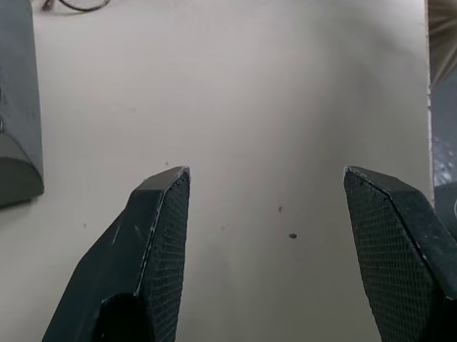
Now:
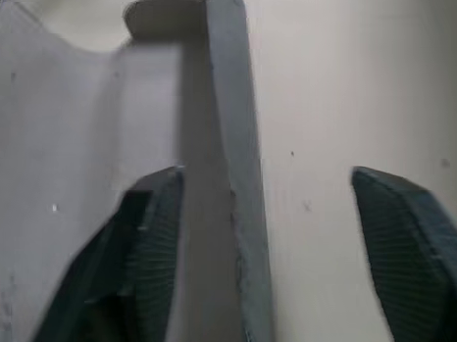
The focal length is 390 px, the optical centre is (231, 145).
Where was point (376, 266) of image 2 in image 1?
on the gripper
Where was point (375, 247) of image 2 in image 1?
on the gripper
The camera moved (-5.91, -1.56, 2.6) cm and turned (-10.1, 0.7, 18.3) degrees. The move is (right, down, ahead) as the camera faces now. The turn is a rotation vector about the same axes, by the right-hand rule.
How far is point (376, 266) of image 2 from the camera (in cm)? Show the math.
Match in image 1: it moves with the camera, so can't triangulate
Depth by eye: about 8.7 cm
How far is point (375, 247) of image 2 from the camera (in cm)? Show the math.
Match in image 1: it moves with the camera, so can't triangulate
Depth by eye: about 8.7 cm
